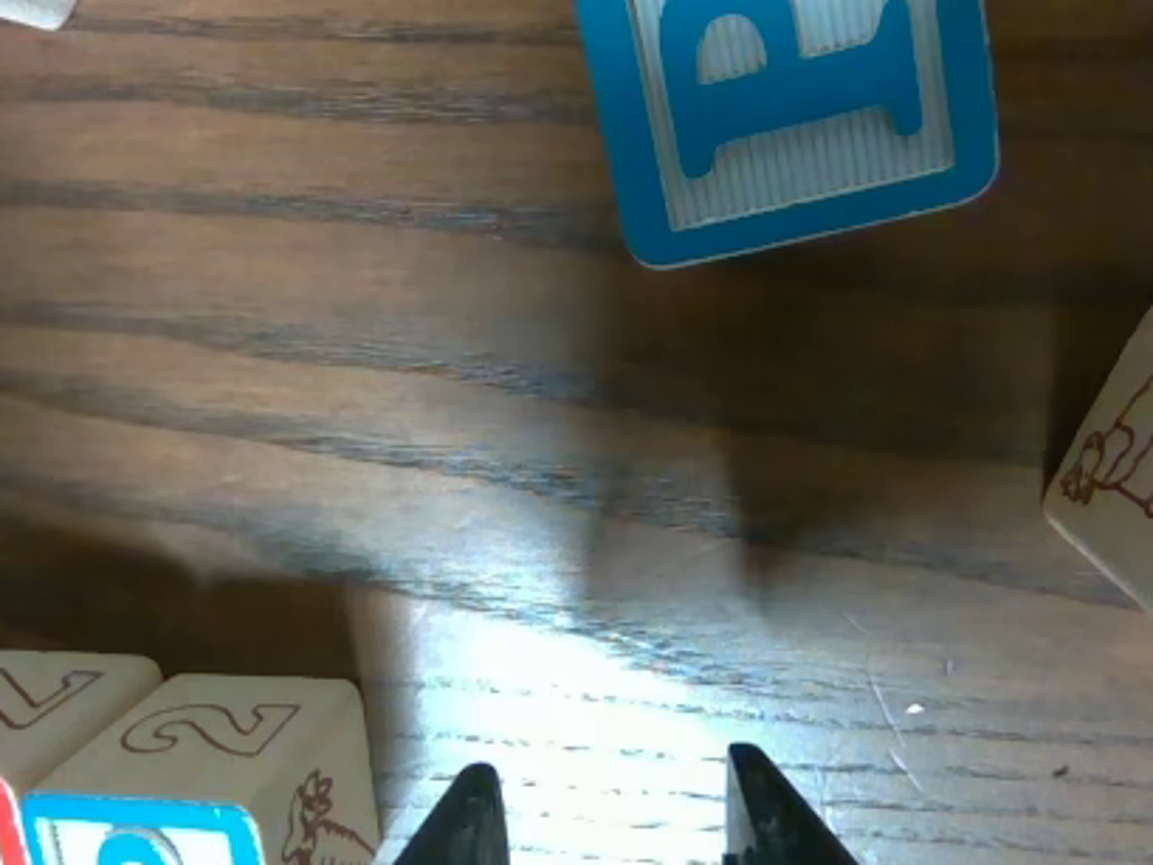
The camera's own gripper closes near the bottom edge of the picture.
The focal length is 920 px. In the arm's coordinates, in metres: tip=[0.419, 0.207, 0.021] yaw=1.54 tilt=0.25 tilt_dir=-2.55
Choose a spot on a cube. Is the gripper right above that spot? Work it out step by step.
Cube: pixel (204, 818)
Going straight down, the gripper lands at: (618, 717)
Gap right in the image: about -0.042 m
Gap up in the image: about -0.001 m
Image right, in the arm's axes = (cos(yaw), sin(yaw)) = (cos(1.54), sin(1.54)) = (0.031, 1.000)
Image up, in the arm's axes = (-sin(yaw), cos(yaw)) = (-1.000, 0.031)
Move = gap right * image right + gap up * image up = -0.042 * (0.031, 1.000) + (-0.001) * (-1.000, 0.031) = (0.000, -0.042) m
Target = tip + move = (0.419, 0.207) + (0.000, -0.042) = (0.419, 0.165) m
Distance to move = sqrt(0.000^2 + (-0.042)^2) = 0.042 m
Lined up (within 0.02 m)? 0.042 >= 0.02, so no
